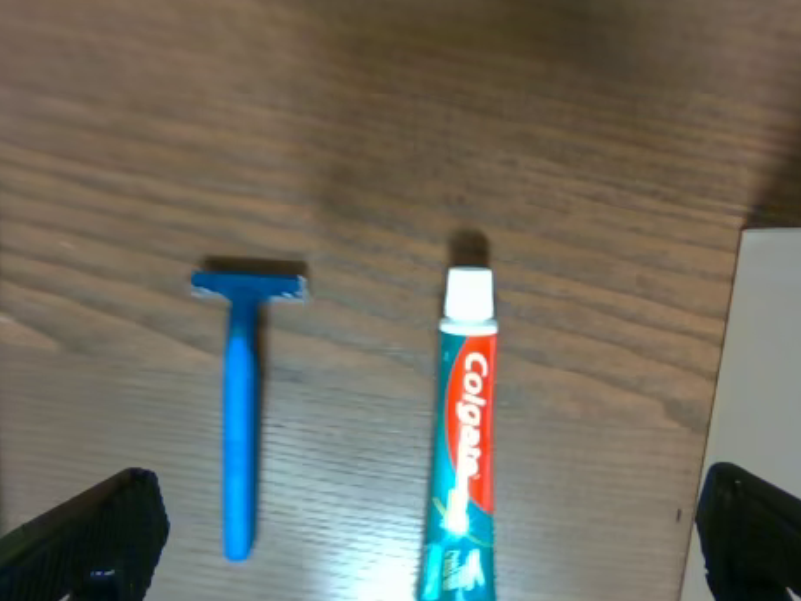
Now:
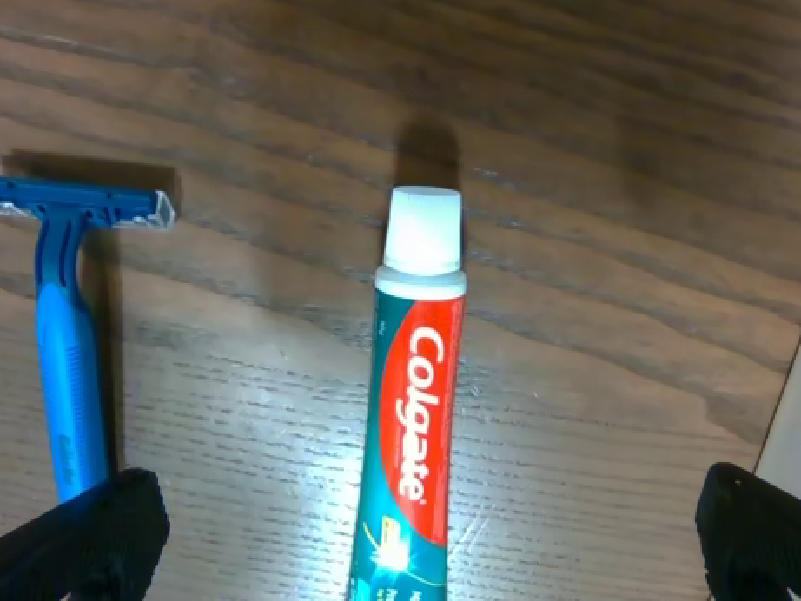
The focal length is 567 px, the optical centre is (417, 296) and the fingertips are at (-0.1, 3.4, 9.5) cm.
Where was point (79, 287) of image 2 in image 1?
[252, 340]
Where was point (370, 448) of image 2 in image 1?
[438, 440]
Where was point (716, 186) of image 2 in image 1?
[650, 258]
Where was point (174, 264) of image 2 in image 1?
[305, 325]
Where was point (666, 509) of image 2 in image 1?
[646, 487]
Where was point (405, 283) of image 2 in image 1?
[460, 326]
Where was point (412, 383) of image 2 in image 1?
[467, 391]
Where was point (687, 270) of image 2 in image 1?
[638, 313]
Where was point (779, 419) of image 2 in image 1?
[714, 415]
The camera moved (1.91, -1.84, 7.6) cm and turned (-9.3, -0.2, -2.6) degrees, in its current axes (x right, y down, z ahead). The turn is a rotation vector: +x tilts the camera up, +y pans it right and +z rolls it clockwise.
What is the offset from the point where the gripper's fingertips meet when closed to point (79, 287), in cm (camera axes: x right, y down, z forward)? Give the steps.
Same point in image 1: (252, 340)
Lens distortion: small
Without the rotation = (252, 340) rotated by (9.3, 0.2, 2.6) degrees = (254, 240)
Disparity in x = 254 − 79 = 175 px
Pixels from centre = 254 − 417 = -163 px
Depth = (focal length × move right − pixels from centre × move ahead) / disparity = (567 × 1.91 − (-163) × 7.6) / 175 = (1082.97 − (-1238.8)) / 175 = 2321.77 / 175 = 13.3 cm
Right of the camera = (x − centre x) × depth / focal length = (79 − 417) × 13.3 / 567 = -7.9 cm
Down from the camera = (y − centre y) × depth / focal length = (287 − 296) × 13.3 / 567 = -0.2 cm
Offset = (right, down, depth) − fingertips = (-7.9, -0.2, 13.3) − (-0.1, 3.4, 9.5) = (-7.8, -3.6, 3.8) cm
Between the fingers? no
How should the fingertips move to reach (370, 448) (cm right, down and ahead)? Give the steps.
Same point in image 1: (438, 440)
Lens distortion: small
Without the rotation = (438, 440) rotated by (9.3, 0.2, 2.6) degrees = (435, 346)
Disparity in y = 346 − 448 = -102 px
Pixels from centre = 346 − 296 = 50 px
Depth = (focal length × move down − pixels from centre × move ahead) / disparity = (567 × (-1.84) − 50 × 7.6) / (-102) = (-1043.28 − 380) / (-102) = -1423.28 / (-102) = 14.0 cm
Right of the camera = (x − centre x) × depth / focal length = (370 − 417) × 14.0 / 567 = -1.2 cm
Down from the camera = (y − centre y) × depth / focal length = (448 − 296) × 14.0 / 567 = 3.8 cm
Offset = (right, down, depth) − fingertips = (-1.2, 3.8, 14.0) − (-0.1, 3.4, 9.5) = (-1.1, 0.4, 4.5) cm
Between the fingers? no
